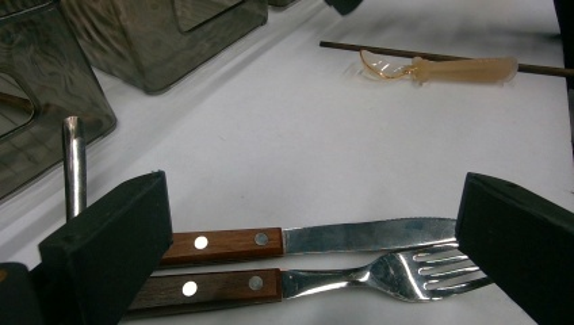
Which is the closer of the two, the spoon at (447,68) or the fork at (325,280)?
fork

Which is the closer of the two, point (393,276) or point (378,64)?
point (393,276)

Which is the closer of the two, point (134,44) or the metal handle at (73,165)?
metal handle at (73,165)

Which is the closer of the two, point (469,195) or the knife at (305,239)?
point (469,195)

Which is the closer of the two, point (52,209) or point (205,309)?
point (205,309)

What's the depth of point (314,218) in this frame in meters? Leave out the unit.
0.155

